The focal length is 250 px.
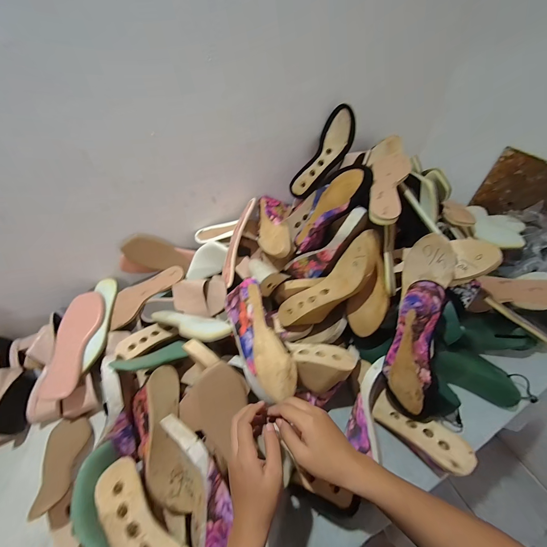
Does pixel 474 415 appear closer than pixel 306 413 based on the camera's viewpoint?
No

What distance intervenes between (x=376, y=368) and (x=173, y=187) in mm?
577

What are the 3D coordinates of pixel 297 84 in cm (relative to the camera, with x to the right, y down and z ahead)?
(4.7, -37.3, 49.2)

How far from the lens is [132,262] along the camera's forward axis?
0.628 metres

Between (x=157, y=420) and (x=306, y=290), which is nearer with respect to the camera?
(x=157, y=420)

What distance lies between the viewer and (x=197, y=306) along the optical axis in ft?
1.977

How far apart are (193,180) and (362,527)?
718mm

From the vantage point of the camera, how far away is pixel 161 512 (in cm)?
42.4

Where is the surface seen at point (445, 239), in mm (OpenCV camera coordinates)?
(316, -63, 461)

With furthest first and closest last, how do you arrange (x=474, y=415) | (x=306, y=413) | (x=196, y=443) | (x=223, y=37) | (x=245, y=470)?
(x=474, y=415), (x=223, y=37), (x=196, y=443), (x=306, y=413), (x=245, y=470)

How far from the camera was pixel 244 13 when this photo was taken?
1.359 ft

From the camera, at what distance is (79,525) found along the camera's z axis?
356mm

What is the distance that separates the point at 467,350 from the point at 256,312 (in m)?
0.470

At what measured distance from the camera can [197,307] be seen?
60.3 centimetres

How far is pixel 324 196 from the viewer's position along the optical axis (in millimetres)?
541

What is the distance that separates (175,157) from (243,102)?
0.177 m

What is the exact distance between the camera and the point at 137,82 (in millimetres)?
425

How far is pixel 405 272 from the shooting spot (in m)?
0.519

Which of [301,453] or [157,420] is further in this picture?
[157,420]

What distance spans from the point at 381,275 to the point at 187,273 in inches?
19.11

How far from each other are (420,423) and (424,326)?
19.2cm

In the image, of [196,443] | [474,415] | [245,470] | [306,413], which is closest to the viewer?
[245,470]

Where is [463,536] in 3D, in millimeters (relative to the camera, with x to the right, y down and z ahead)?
(199, 277, 262)
